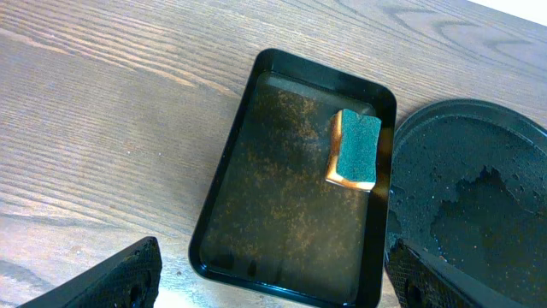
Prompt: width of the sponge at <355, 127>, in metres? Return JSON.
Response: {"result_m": 0.052}

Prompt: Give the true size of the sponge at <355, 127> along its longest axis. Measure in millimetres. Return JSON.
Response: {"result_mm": 91}

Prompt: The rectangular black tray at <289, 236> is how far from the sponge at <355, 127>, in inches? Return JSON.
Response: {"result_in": 5.9}

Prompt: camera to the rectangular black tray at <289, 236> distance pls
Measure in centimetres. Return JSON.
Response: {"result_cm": 30.0}

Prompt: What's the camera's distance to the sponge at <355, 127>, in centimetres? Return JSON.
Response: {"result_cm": 33.6}

